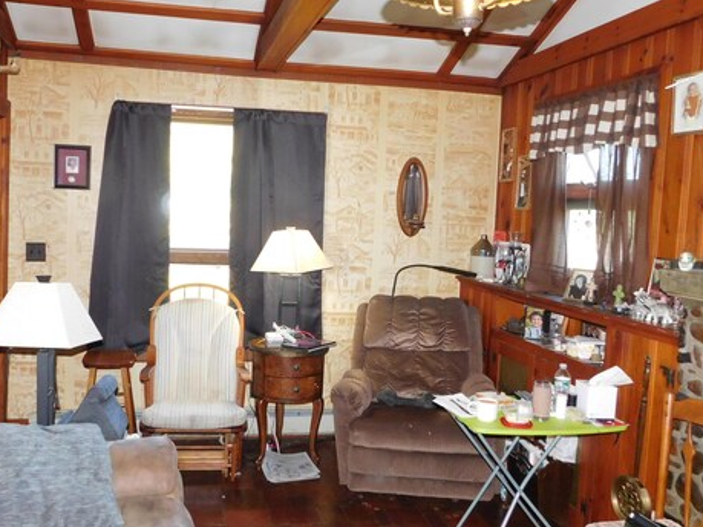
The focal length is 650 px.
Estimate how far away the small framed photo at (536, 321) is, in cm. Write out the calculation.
Endpoints: (535, 307), (535, 340)
True size: about 19.8 cm
Apparent size = 340 - 307 = 33 px
Distance from the camera = focal length * true size / apparent size = 650 * 19.8 / 33 = 390.0 cm
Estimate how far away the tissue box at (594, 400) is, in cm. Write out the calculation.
Endpoints: (576, 400), (617, 400)
True size: about 17.7 cm
Apparent size = 617 - 576 = 41 px
Distance from the camera = focal length * true size / apparent size = 650 * 17.7 / 41 = 280.6 cm
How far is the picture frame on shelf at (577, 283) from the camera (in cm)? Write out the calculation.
Endpoints: (578, 269), (578, 300)
True size: about 17.3 cm
Apparent size = 300 - 269 = 31 px
Distance from the camera = focal length * true size / apparent size = 650 * 17.3 / 31 = 362.7 cm
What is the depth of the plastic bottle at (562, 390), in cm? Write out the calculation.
Endpoints: (562, 362), (560, 418)
True size: about 24.6 cm
Apparent size = sqrt((562 - 560)^2 + (418 - 362)^2) = 56 px
Distance from the camera = focal length * true size / apparent size = 650 * 24.6 / 56 = 285.5 cm
